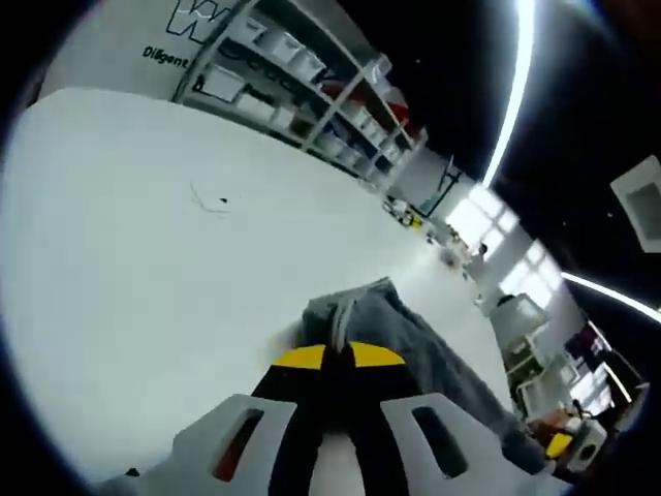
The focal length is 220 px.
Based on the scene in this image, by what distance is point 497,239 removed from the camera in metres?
4.440

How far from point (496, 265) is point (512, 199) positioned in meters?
1.749

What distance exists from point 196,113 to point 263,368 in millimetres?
724

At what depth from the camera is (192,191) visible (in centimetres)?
20.4

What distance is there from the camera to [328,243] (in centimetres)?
32.9

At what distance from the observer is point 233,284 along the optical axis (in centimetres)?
15.3

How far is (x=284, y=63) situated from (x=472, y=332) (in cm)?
225.0

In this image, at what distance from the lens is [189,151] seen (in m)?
0.272

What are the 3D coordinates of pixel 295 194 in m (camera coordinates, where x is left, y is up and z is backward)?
(0.074, 0.101, -0.410)

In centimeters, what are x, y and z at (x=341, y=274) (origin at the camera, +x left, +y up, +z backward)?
(-0.9, -3.4, -27.4)

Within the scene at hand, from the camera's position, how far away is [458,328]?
0.408 meters

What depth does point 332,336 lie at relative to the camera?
120 millimetres

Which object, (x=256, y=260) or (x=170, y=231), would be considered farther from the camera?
(x=256, y=260)

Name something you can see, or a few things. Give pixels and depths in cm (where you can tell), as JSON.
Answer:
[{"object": "white table", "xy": [155, 258], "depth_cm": 11.6}, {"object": "grey towel", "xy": [434, 351]}]

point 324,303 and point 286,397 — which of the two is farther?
point 324,303

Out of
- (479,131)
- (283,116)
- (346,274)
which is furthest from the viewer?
(479,131)

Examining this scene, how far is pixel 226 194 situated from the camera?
248mm

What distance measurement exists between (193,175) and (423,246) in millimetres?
980
